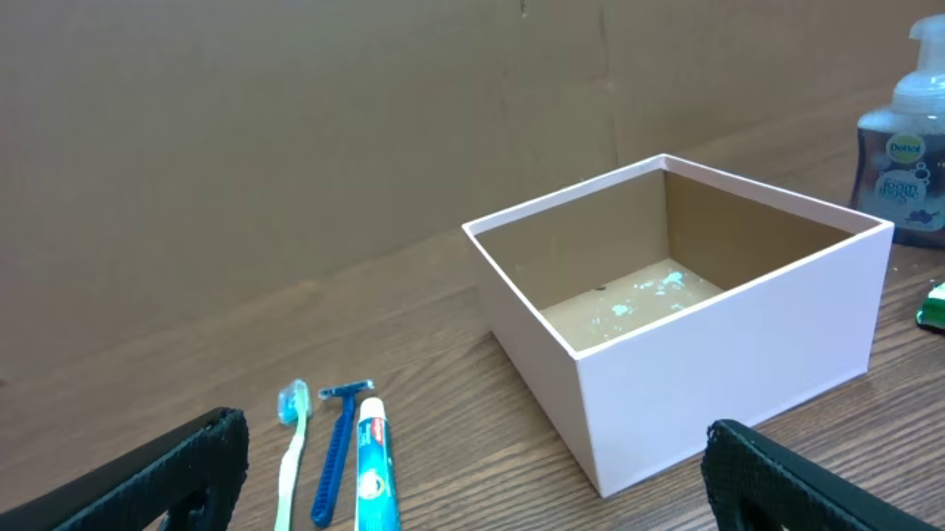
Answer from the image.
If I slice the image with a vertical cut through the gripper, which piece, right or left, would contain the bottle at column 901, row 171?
Right
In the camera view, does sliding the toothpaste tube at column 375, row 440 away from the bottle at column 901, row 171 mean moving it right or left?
Left
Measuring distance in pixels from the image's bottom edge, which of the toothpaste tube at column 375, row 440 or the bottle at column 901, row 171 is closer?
The toothpaste tube
